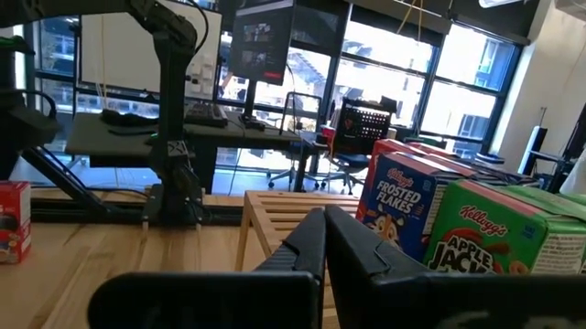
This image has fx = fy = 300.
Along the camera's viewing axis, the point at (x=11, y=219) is 17 inches out.
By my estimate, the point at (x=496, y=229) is 7 inches from the camera.
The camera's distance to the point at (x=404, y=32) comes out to 155 inches.
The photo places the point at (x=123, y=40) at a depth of 112 inches.
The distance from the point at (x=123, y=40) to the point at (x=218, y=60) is 35 inches.
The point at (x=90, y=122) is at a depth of 45 inches.
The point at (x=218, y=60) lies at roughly 124 inches from the camera.
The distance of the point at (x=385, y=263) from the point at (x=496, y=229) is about 6 inches.
